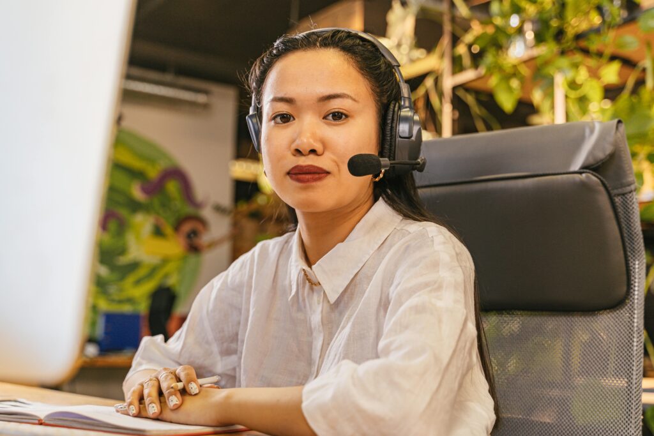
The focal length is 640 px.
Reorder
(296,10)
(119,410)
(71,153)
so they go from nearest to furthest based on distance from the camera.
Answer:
(119,410) → (71,153) → (296,10)

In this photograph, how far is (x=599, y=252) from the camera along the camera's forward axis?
93 centimetres

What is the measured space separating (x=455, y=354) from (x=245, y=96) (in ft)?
2.31

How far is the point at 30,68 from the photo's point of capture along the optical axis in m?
1.30

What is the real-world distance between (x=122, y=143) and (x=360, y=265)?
4.84 m

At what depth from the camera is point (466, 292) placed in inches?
31.9

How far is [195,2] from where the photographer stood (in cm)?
452

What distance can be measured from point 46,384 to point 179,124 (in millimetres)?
4705

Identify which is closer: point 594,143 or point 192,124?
point 594,143

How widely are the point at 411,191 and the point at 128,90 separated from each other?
4808 mm

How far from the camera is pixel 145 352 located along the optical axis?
1.09 m

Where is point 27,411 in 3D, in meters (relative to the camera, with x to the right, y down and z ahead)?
(-0.33, 0.21, 0.71)

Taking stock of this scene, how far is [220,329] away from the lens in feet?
3.61

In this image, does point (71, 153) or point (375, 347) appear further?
point (71, 153)

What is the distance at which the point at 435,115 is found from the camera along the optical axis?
2744 millimetres

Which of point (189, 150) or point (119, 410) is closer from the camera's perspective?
point (119, 410)

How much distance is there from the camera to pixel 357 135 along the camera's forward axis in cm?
91

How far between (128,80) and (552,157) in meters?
4.91

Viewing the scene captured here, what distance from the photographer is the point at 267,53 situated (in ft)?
3.42

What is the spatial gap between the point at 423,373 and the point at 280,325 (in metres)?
0.39

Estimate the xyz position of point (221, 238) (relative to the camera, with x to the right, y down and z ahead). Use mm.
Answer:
(-907, 175, 5457)

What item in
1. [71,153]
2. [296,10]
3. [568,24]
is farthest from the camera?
[296,10]

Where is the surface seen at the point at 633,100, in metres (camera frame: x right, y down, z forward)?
(0.72, -0.27, 1.48)
